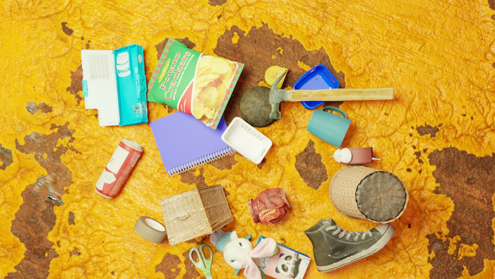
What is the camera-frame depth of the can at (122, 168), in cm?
101.3
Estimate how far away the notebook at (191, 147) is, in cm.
103.2
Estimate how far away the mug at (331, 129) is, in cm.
99.3
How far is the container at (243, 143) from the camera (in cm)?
99.6
